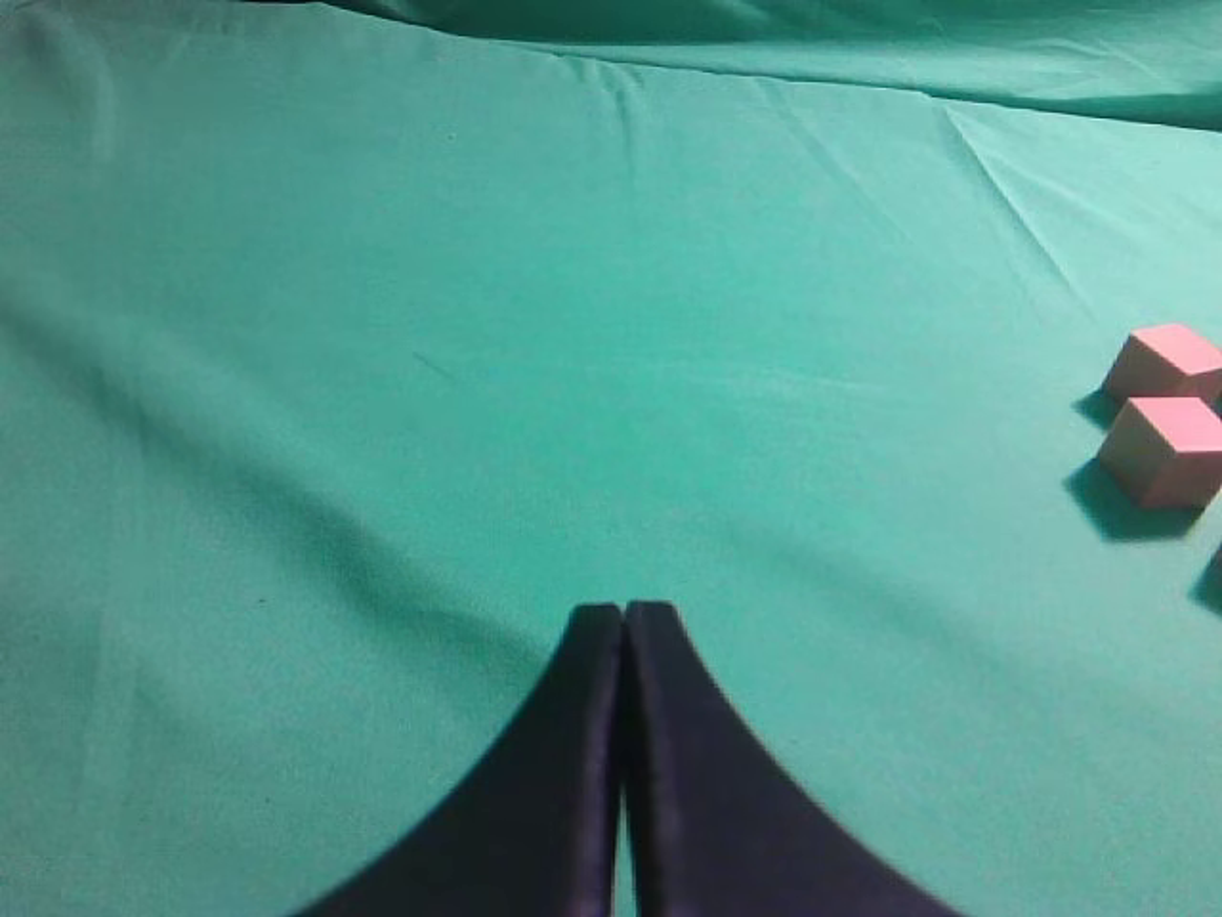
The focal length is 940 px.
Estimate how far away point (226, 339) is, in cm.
38.2
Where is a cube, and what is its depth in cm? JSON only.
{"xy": [1159, 449], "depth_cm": 33.3}
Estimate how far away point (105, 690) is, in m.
0.26
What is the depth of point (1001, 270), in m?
0.47
